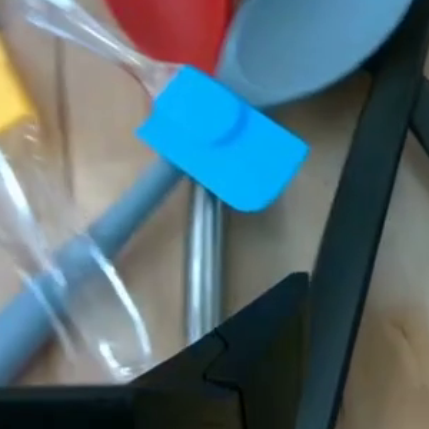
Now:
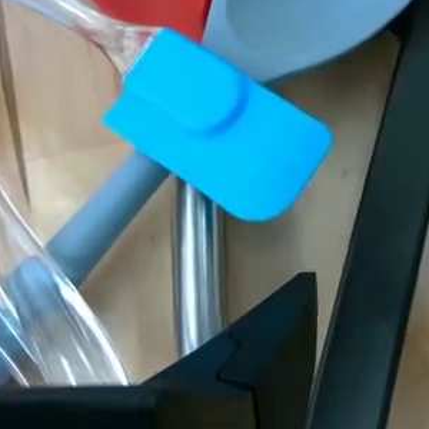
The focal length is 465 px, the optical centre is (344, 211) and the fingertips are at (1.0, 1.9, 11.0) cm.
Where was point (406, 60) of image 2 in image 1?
[375, 93]
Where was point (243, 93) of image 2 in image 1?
[243, 116]
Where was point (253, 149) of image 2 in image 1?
[248, 158]
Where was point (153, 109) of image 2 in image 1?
[176, 124]
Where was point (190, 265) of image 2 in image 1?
[198, 251]
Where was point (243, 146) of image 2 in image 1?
[240, 155]
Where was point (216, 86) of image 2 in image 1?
[223, 110]
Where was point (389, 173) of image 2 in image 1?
[355, 182]
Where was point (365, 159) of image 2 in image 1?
[339, 171]
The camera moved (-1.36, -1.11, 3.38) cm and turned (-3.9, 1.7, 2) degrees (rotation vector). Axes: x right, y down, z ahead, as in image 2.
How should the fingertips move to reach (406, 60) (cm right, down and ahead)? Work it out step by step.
Same point in image 1: (375, 93)
Lens distortion: small
Corrected for the turn = (375, 93) rotated by (3.9, -1.7, -2) degrees = (357, 58)
Disparity in x = 357 - 406 = -49 px
Pixels from centre = 357 - 344 = 13 px
Depth = (focal length * move right - pixels from centre * move ahead) / disparity = (465 * (-1.36) - 13 * 3.38) / (-49) = (-632.4 - 43.94) / (-49) = -676.34 / (-49) = 13.8 cm
Right of the camera = (x - centre x) * depth / focal length = (406 - 344) * 13.8 / 465 = 1.8 cm
Down from the camera = (y - centre y) * depth / focal length = (60 - 211) * 13.8 / 465 = -4.5 cm
Offset = (right, down, depth) - fingertips = (1.8, -4.5, 13.8) - (1.0, 1.9, 11.0) = (0.8, -6.4, 2.8) cm
Between the fingers? no
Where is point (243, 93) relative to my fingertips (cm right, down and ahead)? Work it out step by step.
Same point in image 1: (243, 116)
Lens distortion: small
Corrected for the turn = (243, 116) rotated by (3.9, -1.7, -2) degrees = (223, 86)
Disparity in x = 223 - 243 = -20 px
Pixels from centre = 223 - 344 = -121 px
Depth = (focal length * move right - pixels from centre * move ahead) / disparity = (465 * (-1.36) - (-121) * 3.38) / (-20) = (-632.4 - (-408.98)) / (-20) = -223.42 / (-20) = 11.2 cm
Right of the camera = (x - centre x) * depth / focal length = (243 - 344) * 11.2 / 465 = -2.4 cm
Down from the camera = (y - centre y) * depth / focal length = (93 - 211) * 11.2 / 465 = -2.8 cm
Offset = (right, down, depth) - fingertips = (-2.4, -2.8, 11.2) - (1.0, 1.9, 11.0) = (-3.4, -4.7, 0.2) cm
Between the fingers? no
